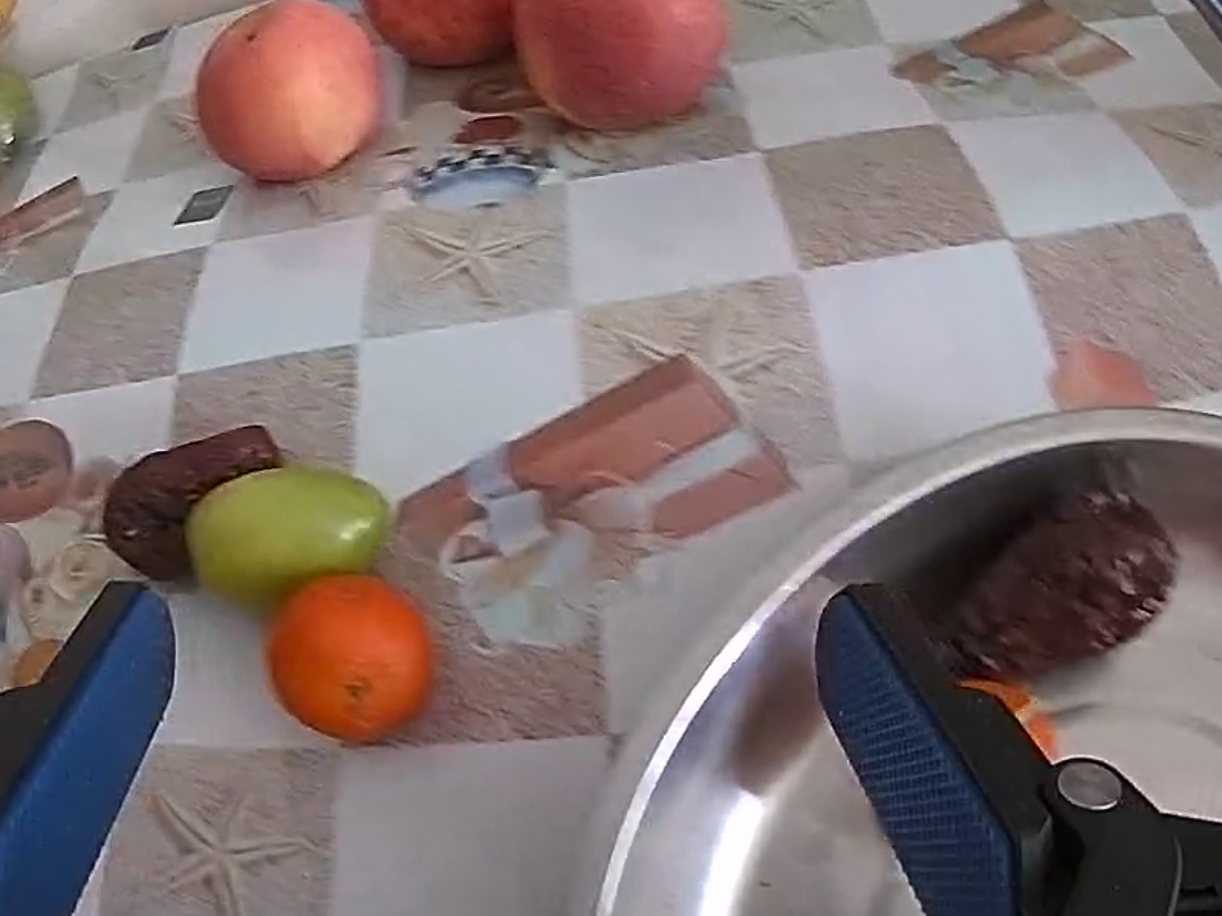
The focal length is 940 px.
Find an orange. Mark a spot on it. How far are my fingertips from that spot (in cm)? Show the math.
Where the fingertips would meet: pixel (496, 601), depth ~ 12.9 cm
Orange: pixel (352, 647), depth ~ 20.0 cm
Forward = object depth - fingertip depth = 20.0 - 12.9 = 7.1 cm
Right of the fingertips ~ -3.1 cm
Down from the fingertips ~ 3.1 cm
Total distance = sqrt(forward**2 + right**2 + down**2) = sqrt(7.1**2 + (-3.1)**2 + 3.1**2) = 8.3 cm
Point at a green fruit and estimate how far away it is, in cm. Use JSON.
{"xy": [276, 531], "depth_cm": 22.2}
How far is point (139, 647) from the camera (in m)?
0.103
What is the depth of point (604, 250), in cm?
29.1
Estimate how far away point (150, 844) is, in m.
0.210
